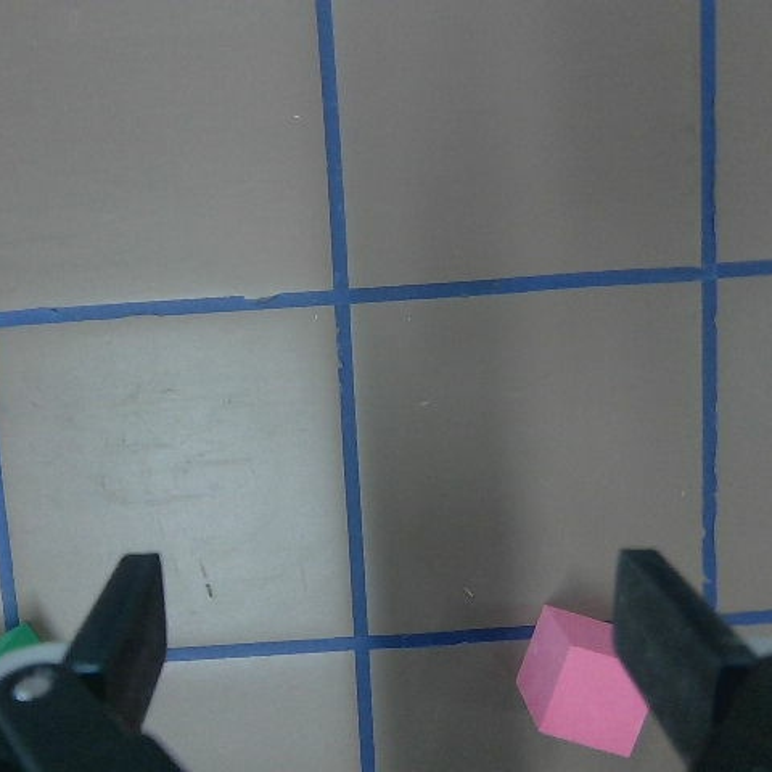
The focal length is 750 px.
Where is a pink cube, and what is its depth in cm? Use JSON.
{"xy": [584, 705], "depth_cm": 45.5}
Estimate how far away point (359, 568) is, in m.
0.511
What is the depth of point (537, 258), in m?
0.487
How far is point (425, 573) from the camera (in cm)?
51.1
